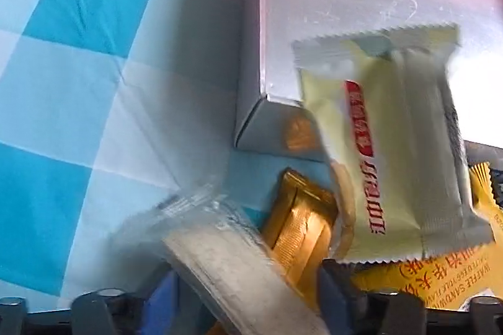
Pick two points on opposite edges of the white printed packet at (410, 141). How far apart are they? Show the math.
True size ≈ 4.9 cm
Opposite edges: (326, 156), (459, 133)
Size in the image = √((459 - 326)² + (156 - 133)²) = 135 px
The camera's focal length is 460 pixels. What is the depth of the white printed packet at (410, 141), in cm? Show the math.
Distance from the camera = focal length · true size / size in the image = 460 · 4.9 / 135 = 16.7 cm
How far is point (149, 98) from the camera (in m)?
0.203
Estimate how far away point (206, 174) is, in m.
0.198
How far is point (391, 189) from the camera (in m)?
0.157
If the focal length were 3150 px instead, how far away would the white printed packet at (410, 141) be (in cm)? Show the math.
Distance from the camera = focal length · true size / size in the image = 3150 · 4.9 / 135 = 114.3 cm
